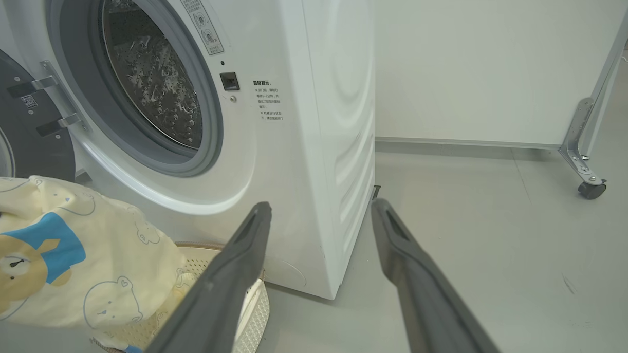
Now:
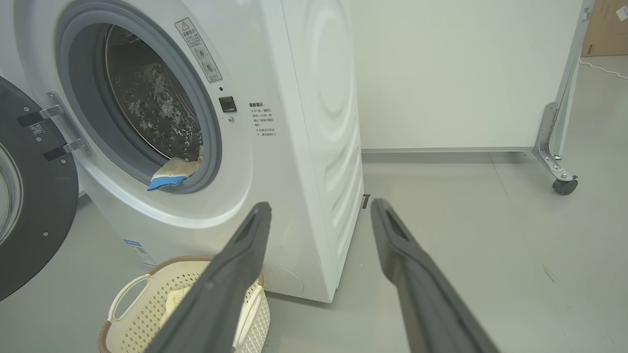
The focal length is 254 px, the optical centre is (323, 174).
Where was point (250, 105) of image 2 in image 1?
[254, 83]
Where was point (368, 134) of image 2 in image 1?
[383, 120]
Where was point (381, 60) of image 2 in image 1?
[403, 42]
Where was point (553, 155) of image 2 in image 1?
[581, 155]
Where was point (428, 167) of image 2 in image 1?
[444, 160]
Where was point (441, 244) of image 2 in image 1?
[454, 244]
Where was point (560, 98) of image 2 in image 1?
[597, 94]
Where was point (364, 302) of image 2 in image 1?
[368, 300]
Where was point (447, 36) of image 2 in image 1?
[478, 17]
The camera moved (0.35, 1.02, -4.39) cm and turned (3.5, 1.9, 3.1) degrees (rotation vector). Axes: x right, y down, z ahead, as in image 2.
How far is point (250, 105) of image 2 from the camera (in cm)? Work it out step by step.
In image 1: (254, 83)
Lens distortion: small
Without the rotation = (254, 83) rotated by (-3.5, -1.9, -3.1) degrees = (242, 103)
Disparity in x = 242 - 250 = -8 px, too small to triangulate
Depth by eye ~ 33.8 cm
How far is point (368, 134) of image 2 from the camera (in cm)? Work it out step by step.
In image 1: (383, 120)
Lens distortion: small
Without the rotation = (383, 120) rotated by (-3.5, -1.9, -3.1) degrees = (371, 133)
Disparity in x = 371 - 368 = 3 px, too small to triangulate
Depth by eye ~ 103.0 cm
